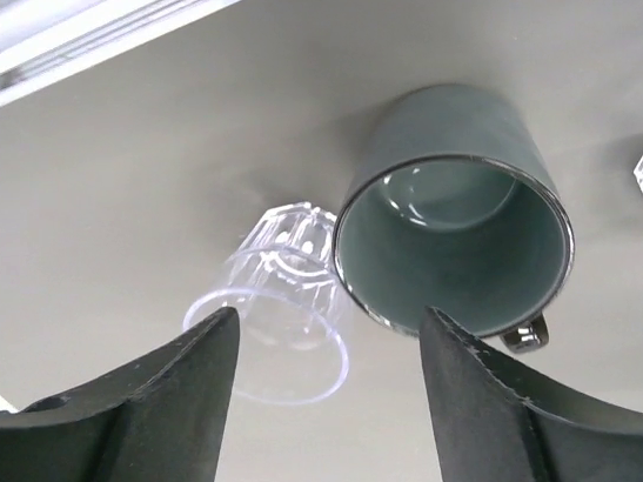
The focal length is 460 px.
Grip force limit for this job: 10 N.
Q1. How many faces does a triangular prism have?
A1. Five faces

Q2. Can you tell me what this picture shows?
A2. Two dark gripper fingers reach over a pale grey surface holding a grey-green mug and a clear plastic cup.

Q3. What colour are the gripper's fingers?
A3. The gripper's fingers are dark grey to black.

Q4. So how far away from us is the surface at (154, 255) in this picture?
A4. about 12.9 inches

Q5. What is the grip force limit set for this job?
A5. 10 N

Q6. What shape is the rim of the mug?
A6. The rim of the mug is round.

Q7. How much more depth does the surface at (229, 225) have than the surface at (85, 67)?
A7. about 1.7 inches

